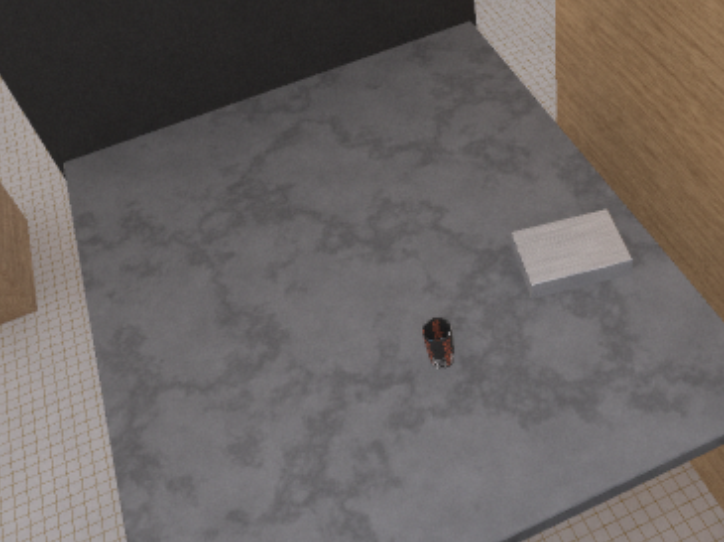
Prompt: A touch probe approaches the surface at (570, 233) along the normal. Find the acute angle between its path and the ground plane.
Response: 90°

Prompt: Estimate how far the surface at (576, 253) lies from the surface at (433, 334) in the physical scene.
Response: 22 centimetres

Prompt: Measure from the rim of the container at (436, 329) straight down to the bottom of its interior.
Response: 6 centimetres

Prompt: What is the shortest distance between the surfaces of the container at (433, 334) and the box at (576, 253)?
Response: 12 centimetres

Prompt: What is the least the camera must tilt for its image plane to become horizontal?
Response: 41°

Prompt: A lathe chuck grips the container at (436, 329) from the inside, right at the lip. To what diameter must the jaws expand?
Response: 3 centimetres

